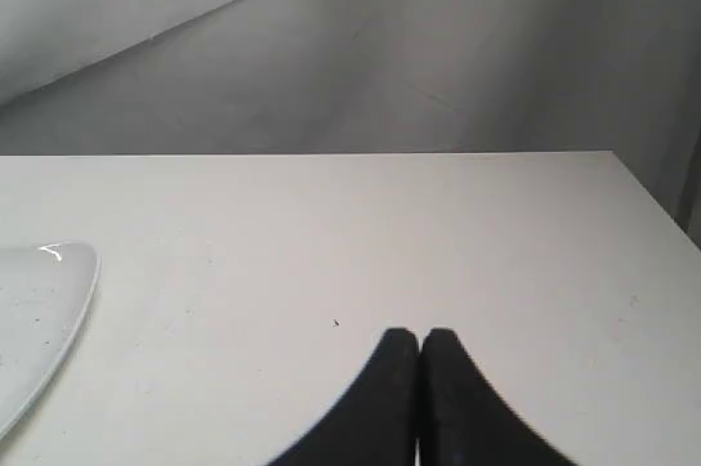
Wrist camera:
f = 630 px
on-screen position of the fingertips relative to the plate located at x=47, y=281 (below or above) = Below
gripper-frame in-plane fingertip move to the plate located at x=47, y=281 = 25.6 cm left, 11.9 cm down
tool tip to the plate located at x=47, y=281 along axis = 31.6 cm
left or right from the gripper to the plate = Left
